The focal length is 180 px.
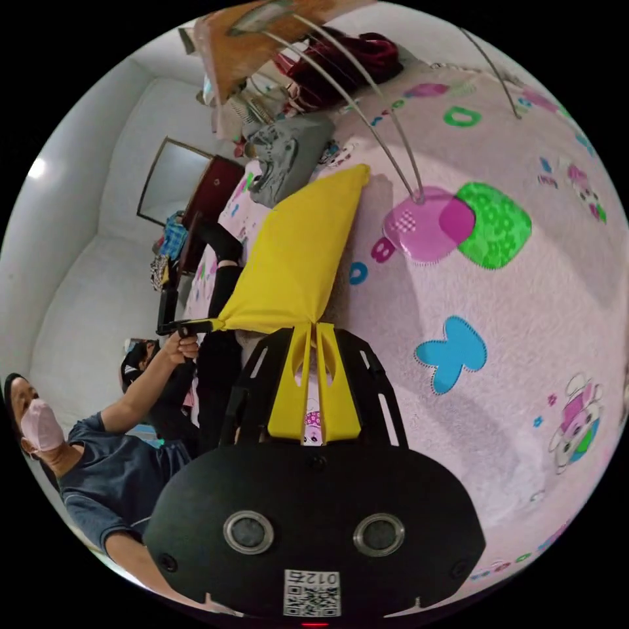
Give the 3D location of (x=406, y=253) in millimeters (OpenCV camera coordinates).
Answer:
(105, -75, 183)

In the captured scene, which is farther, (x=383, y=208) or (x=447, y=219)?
(x=383, y=208)

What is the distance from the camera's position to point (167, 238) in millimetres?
1767

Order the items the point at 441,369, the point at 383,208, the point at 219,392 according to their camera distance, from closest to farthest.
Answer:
the point at 441,369, the point at 383,208, the point at 219,392

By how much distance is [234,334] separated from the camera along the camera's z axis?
40.9 cm

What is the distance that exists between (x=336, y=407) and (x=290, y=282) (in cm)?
12.8

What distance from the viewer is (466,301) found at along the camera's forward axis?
0.137 metres

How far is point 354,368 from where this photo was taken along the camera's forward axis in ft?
0.273

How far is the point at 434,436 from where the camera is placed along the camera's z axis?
0.453ft

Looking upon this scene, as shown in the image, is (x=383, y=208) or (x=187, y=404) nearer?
(x=383, y=208)

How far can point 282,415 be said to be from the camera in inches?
2.48

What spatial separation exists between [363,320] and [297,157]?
1.095 feet

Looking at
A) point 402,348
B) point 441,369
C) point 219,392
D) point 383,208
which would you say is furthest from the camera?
point 219,392

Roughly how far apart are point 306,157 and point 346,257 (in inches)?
9.72

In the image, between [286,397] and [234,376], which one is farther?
[234,376]

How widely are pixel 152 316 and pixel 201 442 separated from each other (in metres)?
3.097

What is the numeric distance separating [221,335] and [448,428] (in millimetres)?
438

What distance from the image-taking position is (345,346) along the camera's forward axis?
3.77 inches

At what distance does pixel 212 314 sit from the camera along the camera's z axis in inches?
15.38

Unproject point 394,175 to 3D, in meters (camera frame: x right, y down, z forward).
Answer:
(0.115, -0.205, 0.196)

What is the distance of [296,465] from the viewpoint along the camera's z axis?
0.043 m

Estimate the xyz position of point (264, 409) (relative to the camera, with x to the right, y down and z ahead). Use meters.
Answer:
(-0.019, 0.034, 0.065)
